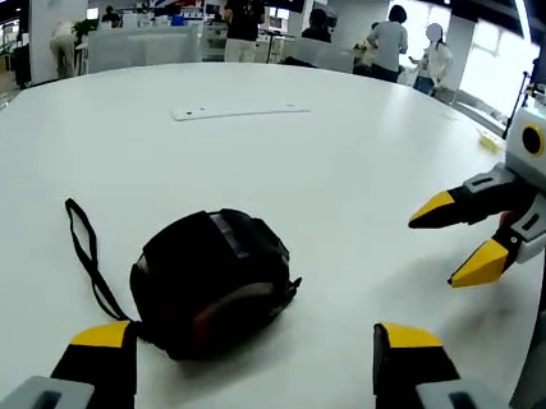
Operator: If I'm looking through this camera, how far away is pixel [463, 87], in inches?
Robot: 159
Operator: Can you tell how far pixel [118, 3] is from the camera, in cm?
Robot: 431
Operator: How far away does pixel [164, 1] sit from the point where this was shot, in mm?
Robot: 4903
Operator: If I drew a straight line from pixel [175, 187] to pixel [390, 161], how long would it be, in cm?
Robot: 35
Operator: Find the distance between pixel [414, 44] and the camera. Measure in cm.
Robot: 467
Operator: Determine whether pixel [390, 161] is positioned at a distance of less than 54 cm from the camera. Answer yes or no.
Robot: Yes
